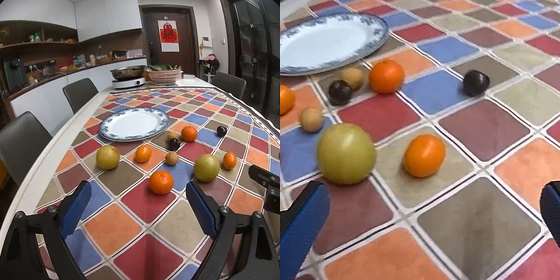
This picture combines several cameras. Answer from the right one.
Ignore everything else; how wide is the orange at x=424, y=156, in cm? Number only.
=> 3.0
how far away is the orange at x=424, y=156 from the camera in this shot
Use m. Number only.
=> 0.198
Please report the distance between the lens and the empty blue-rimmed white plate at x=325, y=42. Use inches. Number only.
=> 15.8
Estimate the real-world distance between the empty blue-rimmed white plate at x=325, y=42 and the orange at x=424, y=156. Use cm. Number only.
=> 30.1
